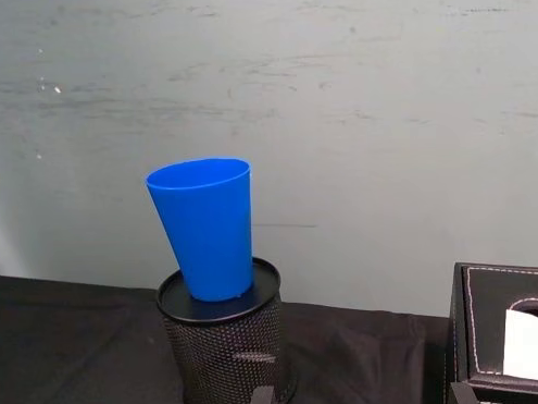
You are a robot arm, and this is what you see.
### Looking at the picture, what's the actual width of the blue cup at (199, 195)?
5.1 cm

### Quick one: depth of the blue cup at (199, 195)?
23.6 cm

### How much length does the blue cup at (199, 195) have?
9.3 cm

